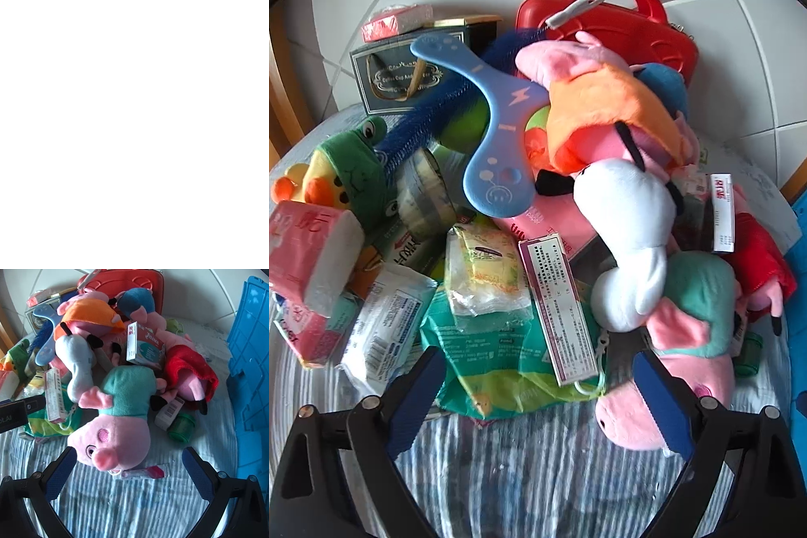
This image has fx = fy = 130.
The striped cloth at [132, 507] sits sixteen centimetres from the camera.
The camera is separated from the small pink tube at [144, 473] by nineteen centimetres.
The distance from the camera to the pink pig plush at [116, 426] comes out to seventeen centimetres.
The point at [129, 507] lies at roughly sixteen centimetres from the camera.
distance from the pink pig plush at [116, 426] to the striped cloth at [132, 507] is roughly fourteen centimetres
